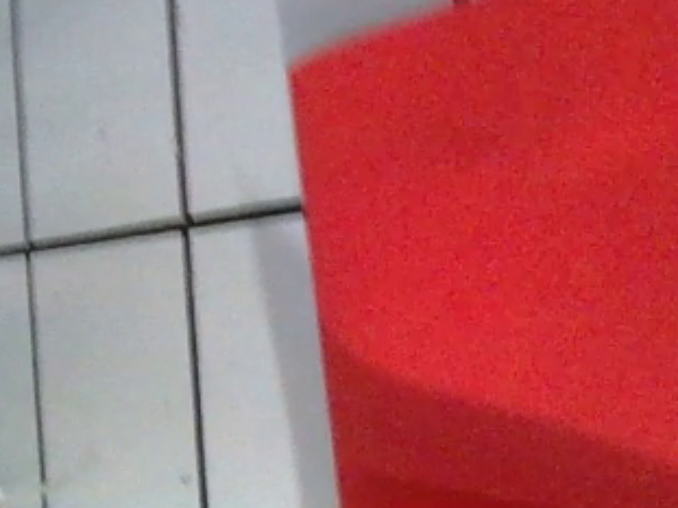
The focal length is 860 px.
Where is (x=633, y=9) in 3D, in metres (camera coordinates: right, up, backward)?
(0.049, 0.041, -0.140)

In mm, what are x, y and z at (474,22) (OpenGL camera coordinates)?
(26, 44, -165)

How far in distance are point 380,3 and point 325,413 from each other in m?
0.09

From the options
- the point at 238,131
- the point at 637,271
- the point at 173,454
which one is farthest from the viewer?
the point at 173,454

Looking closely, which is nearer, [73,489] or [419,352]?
[419,352]

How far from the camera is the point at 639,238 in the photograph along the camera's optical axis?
0.14 metres

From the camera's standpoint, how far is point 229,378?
0.746ft

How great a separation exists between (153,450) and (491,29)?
0.16 meters

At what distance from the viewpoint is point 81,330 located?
28.5 centimetres

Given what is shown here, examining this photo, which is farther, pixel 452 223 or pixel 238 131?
pixel 238 131

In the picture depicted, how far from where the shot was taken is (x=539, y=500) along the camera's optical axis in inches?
6.20

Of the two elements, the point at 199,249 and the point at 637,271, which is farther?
the point at 199,249

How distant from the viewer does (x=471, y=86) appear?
0.543 feet

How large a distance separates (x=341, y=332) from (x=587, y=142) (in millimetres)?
73

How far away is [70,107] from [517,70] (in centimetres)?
17.5

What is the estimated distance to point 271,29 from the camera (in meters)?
0.21

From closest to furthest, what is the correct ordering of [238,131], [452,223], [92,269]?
[452,223] < [238,131] < [92,269]

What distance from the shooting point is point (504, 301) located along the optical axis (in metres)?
0.16

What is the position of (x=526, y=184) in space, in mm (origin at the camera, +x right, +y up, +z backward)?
(35, 13, -157)

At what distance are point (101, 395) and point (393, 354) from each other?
0.13 meters

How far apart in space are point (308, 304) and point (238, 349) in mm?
31

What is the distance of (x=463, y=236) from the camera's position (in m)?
0.17

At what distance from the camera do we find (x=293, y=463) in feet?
0.69
